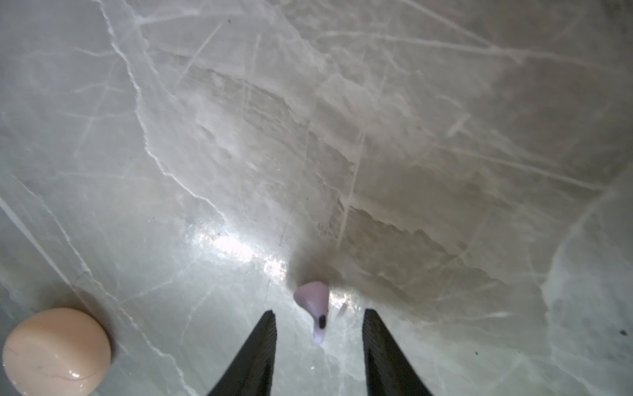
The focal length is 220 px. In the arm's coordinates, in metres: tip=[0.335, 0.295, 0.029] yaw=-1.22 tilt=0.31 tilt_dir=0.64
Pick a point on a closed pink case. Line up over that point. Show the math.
Closed pink case: at (56, 349)
Spot straight below the gripper: (318, 311)
Error right in the picture ≈ -0.130 m
Error up in the picture ≈ -0.023 m
Picture right, in the arm's axes = (cos(yaw), sin(yaw)) = (cos(-1.22), sin(-1.22)) = (0.344, -0.939)
Picture up, in the arm's axes = (-sin(yaw), cos(yaw)) = (0.939, 0.344)
Move = error right × picture right + error up × picture up = -0.130 × (0.344, -0.939) + (-0.023) × (0.939, 0.344) = (-0.066, 0.114) m
Goal = tip + move = (0.335, 0.295) + (-0.066, 0.114) = (0.269, 0.409) m
Length of the move = √((-0.066)² + 0.114²) = 0.132 m
Lined up before moving (within 0.02 m)? 0.132 ≥ 0.02, so no
